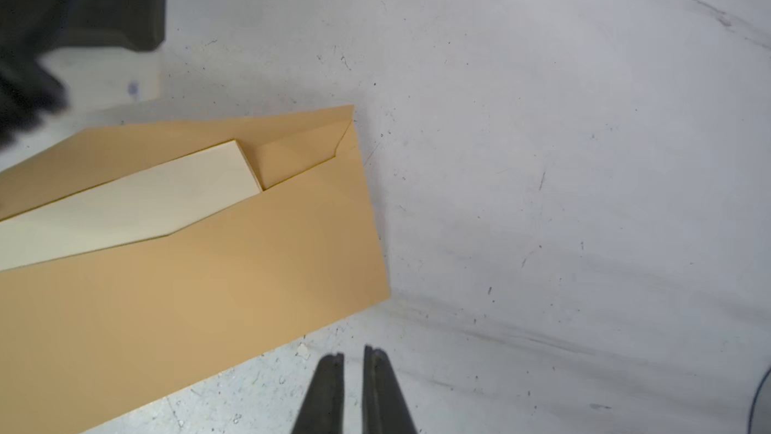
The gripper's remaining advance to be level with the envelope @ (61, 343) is 6.9cm.
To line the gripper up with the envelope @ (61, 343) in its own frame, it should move 15.5cm to the left and 7.7cm down.
